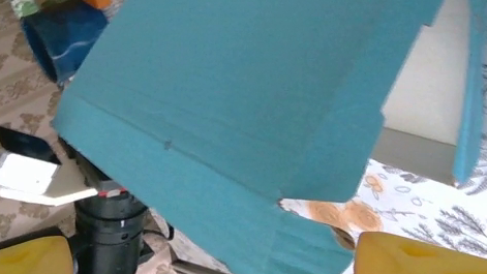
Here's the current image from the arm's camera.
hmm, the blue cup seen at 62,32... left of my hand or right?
left
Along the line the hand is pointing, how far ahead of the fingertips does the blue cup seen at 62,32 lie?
approx. 15.2 in
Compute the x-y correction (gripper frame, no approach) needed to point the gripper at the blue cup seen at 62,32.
left: 6.6 in, down: 2.2 in
